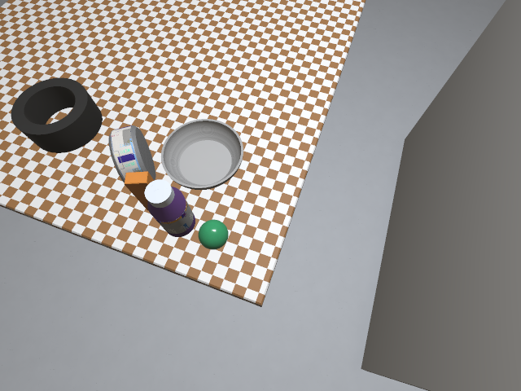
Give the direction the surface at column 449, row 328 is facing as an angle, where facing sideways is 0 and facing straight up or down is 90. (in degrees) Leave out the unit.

0

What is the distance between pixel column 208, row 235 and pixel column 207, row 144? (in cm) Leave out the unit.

16.4

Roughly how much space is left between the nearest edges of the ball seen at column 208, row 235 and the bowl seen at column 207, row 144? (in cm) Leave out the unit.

4.5

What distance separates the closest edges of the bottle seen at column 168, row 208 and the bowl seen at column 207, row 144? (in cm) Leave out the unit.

1.9

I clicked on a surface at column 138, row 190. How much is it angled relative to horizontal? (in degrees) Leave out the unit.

90

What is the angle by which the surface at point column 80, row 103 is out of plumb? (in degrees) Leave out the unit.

90

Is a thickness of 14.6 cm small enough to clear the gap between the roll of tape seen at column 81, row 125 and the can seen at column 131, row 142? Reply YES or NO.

NO

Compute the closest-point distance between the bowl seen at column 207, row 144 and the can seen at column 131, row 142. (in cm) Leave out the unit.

1.7

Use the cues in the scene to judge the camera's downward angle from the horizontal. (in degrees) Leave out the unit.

65

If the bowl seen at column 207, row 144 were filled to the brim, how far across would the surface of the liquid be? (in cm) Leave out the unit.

11.3

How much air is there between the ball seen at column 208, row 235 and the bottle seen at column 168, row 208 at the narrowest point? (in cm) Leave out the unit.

1.6

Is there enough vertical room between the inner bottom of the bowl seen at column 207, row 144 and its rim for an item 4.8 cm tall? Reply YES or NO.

NO

